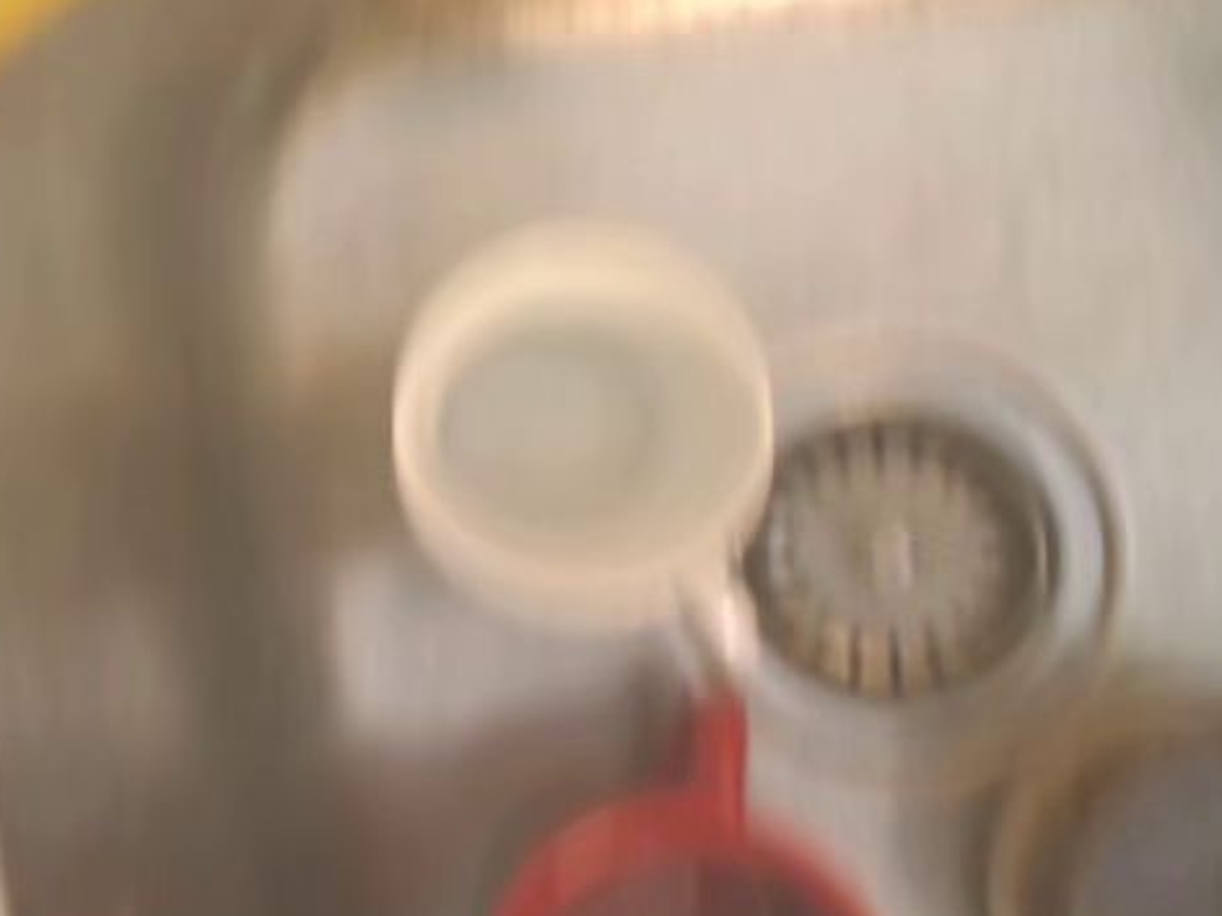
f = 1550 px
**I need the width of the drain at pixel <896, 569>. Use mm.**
~79 millimeters

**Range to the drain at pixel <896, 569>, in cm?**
~41.9 centimeters

